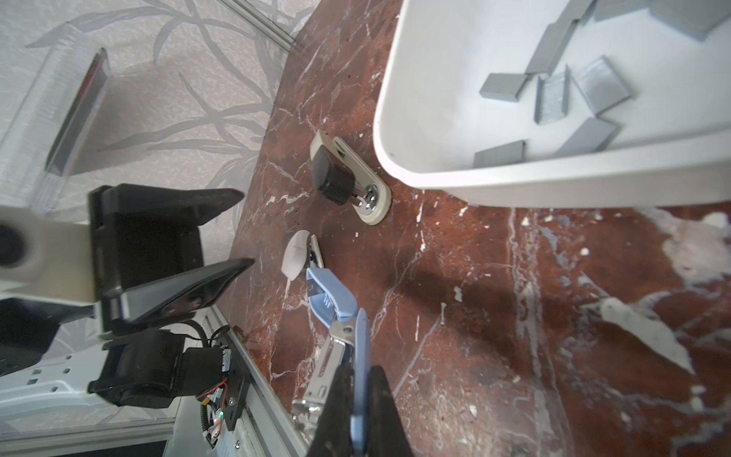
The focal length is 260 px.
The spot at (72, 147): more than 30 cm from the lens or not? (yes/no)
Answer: yes
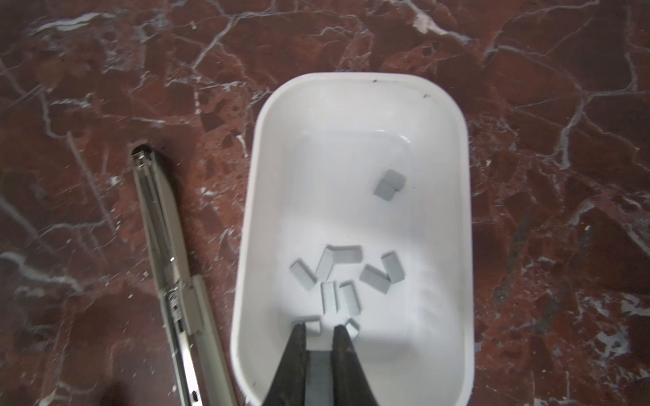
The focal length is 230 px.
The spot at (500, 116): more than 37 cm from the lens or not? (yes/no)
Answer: no
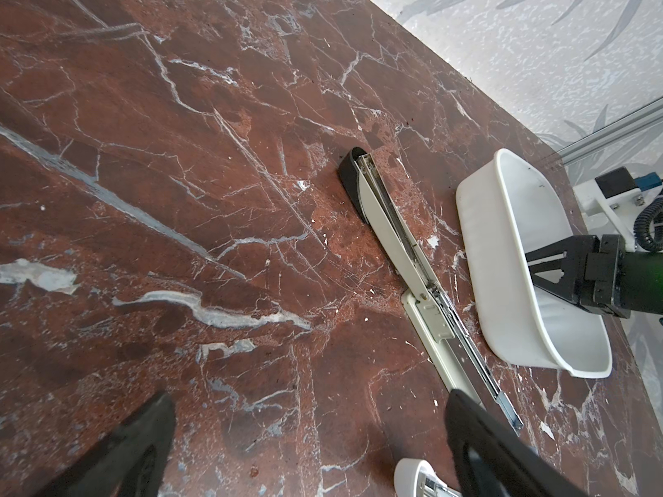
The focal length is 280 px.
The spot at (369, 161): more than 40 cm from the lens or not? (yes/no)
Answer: no
